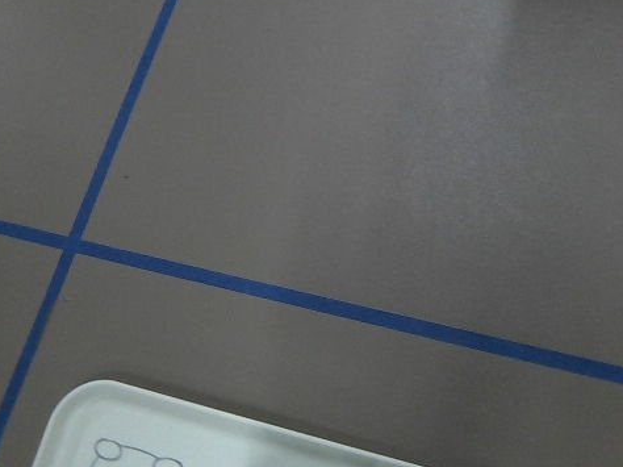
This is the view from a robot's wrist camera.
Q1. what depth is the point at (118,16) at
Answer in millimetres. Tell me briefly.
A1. From where the picture was taken, the point at (118,16) is about 485 mm away.

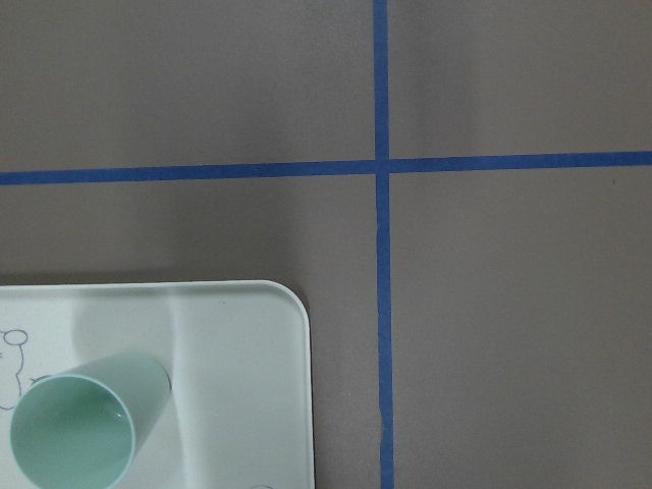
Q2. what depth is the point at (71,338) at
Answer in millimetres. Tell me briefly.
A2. From where the picture was taken, the point at (71,338) is about 358 mm away.

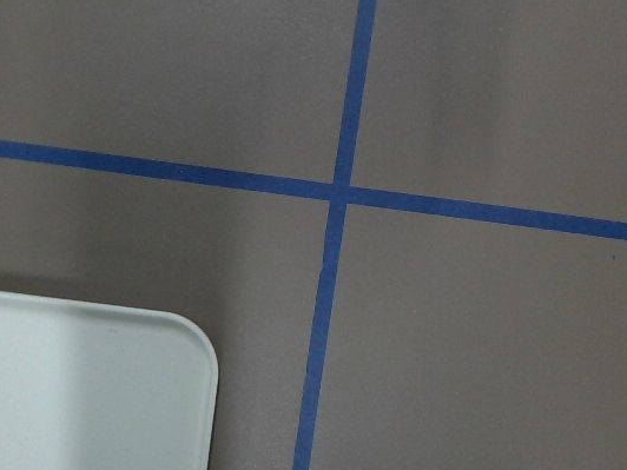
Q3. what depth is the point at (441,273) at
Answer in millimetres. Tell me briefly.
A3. From where the picture was taken, the point at (441,273) is about 322 mm away.

